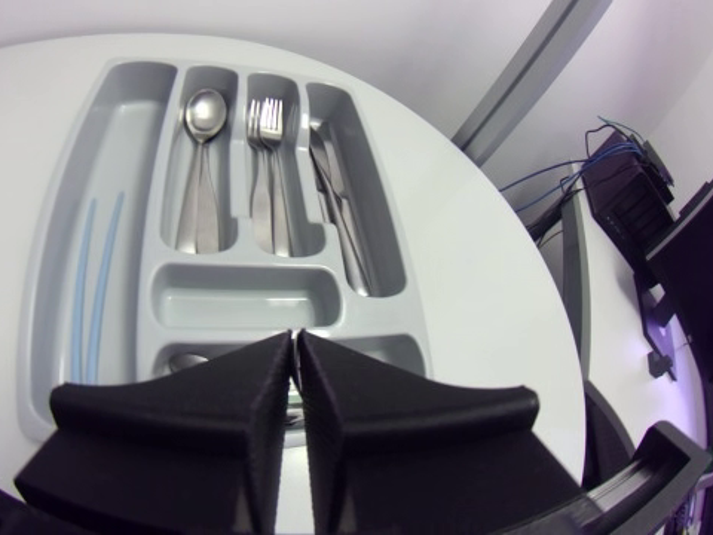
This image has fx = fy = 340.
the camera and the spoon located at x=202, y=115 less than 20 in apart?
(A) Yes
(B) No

(A) Yes

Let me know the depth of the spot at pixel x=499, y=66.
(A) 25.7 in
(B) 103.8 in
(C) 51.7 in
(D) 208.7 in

(A) 25.7 in

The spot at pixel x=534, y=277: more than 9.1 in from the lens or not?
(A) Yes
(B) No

(A) Yes

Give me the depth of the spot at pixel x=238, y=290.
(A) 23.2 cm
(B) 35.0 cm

(A) 23.2 cm

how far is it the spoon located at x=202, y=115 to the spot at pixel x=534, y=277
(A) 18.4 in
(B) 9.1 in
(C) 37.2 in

(A) 18.4 in

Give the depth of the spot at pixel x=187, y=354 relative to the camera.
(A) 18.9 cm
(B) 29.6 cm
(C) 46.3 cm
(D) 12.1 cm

(A) 18.9 cm

